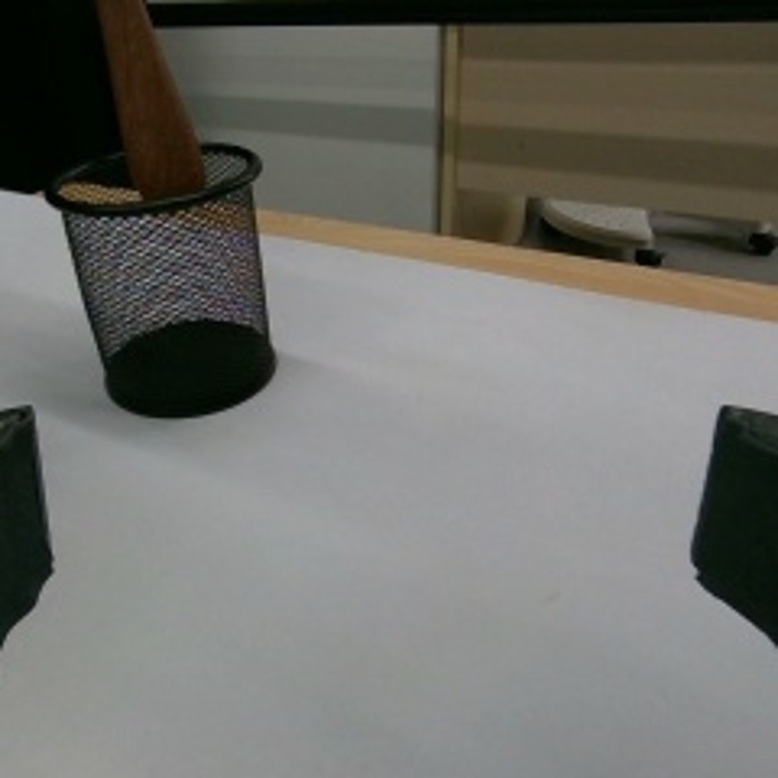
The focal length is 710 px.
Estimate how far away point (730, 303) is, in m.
0.41
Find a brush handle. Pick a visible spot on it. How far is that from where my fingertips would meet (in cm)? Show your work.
Where the fingertips would meet: pixel (362, 429), depth ≈ 11.2 cm
Brush handle: pixel (147, 98), depth ≈ 27.9 cm
Forward = object depth - fingertip depth = 27.9 - 11.2 = 16.7 cm
Right of the fingertips ≈ -7.2 cm
Down from the fingertips ≈ -12.1 cm
Total distance = √(forward² + right² + down²) = √(16.7² + (-7.2)² + (-12.1)²) = 21.8 cm
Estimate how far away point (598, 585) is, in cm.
21.9
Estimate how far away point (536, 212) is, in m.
2.05
